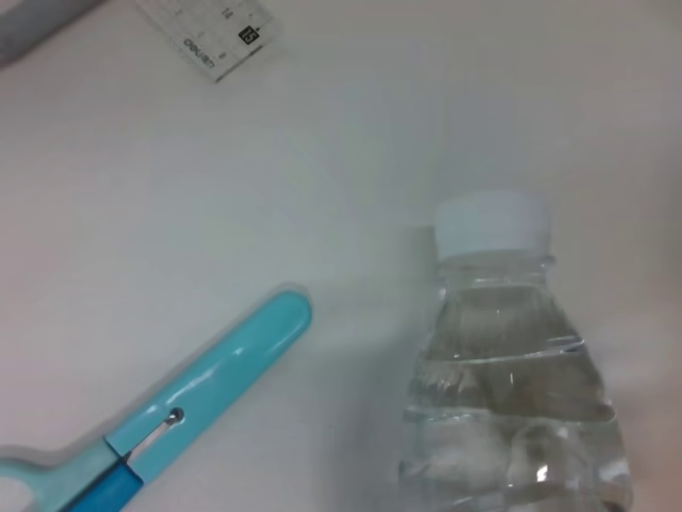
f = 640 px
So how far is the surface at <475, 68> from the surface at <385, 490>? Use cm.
14.2

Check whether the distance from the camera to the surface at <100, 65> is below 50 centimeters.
Yep

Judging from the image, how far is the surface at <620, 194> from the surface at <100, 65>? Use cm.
17.7

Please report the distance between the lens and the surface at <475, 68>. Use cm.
22.4

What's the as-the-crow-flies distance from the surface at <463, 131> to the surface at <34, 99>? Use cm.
13.8

